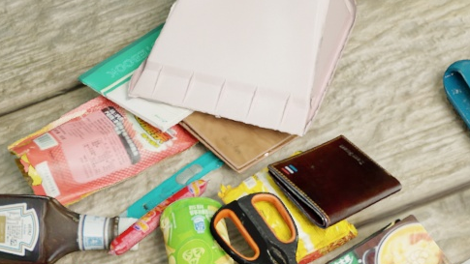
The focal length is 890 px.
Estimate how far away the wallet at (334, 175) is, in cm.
95.1
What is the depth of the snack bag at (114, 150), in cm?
104.1
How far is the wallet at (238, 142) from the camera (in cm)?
103.0
